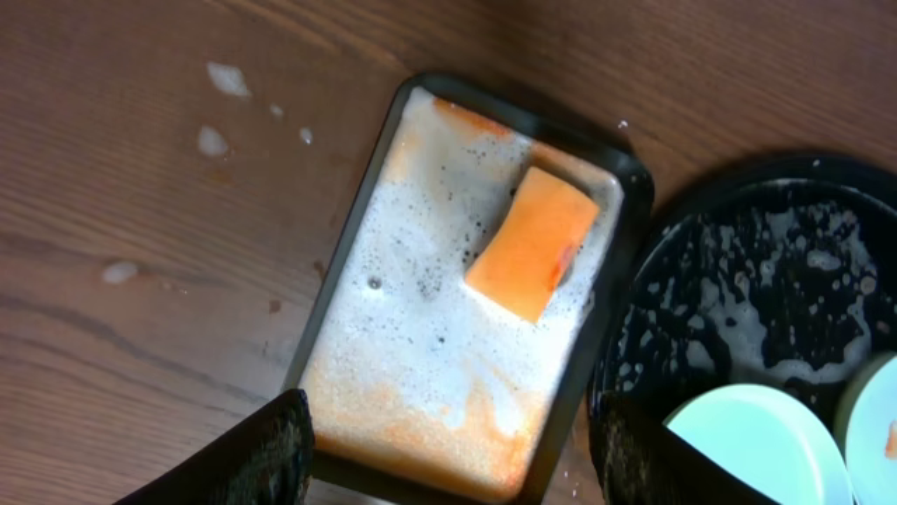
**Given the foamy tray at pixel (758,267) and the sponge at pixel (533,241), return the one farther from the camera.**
the foamy tray

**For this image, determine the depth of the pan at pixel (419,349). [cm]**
32.0 cm

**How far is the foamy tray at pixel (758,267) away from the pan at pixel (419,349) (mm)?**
271 mm

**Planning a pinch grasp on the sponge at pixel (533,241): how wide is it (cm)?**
5.4 cm

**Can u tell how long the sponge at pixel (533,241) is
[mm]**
95 mm

